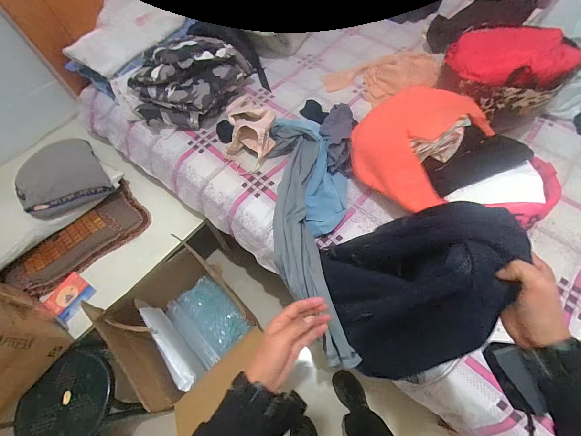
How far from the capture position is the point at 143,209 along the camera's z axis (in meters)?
1.157

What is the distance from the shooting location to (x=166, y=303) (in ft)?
3.978

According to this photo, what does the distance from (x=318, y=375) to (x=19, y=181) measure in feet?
4.458

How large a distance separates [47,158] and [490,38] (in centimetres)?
151.8

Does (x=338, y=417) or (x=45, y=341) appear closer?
(x=45, y=341)

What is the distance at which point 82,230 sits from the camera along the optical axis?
1.056m

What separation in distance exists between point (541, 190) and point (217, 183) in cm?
90.8

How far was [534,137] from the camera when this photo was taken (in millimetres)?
1026

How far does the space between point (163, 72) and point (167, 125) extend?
7.17 inches

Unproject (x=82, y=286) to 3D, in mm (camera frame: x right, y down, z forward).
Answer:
(-736, 243, 1004)

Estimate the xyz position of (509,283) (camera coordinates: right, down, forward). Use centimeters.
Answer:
(25.4, 7.6, 32.9)

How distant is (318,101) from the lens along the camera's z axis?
1122 millimetres

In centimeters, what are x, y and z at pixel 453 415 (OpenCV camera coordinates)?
(41.8, 50.8, 72.8)

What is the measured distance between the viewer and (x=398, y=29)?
4.317ft

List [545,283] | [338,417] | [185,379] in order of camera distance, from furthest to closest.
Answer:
[338,417]
[185,379]
[545,283]

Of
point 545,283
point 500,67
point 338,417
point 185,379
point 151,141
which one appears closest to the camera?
point 545,283

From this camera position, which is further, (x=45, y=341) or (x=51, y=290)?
(x=51, y=290)

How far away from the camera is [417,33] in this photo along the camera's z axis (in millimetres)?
1282

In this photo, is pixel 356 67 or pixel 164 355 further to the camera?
pixel 356 67

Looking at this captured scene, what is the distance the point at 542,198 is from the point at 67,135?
172.5 cm

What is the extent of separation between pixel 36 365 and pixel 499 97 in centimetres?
153.2

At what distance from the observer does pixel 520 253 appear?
1.054 ft

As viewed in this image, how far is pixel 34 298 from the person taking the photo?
0.935 metres
